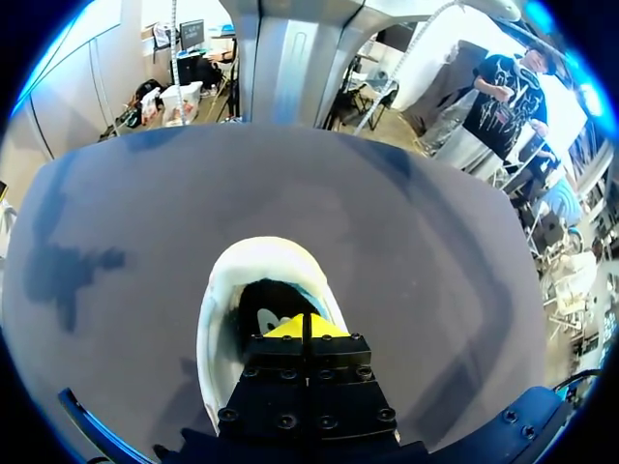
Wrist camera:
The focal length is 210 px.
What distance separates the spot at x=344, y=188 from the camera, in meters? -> ~0.272 m
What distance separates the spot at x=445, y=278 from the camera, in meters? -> ~0.235 m
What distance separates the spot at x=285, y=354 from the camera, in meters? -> ~0.069 m
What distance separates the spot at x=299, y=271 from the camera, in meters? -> ~0.087 m
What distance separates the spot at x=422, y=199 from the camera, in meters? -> ~0.302 m
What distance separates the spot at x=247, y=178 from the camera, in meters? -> ~0.247 m
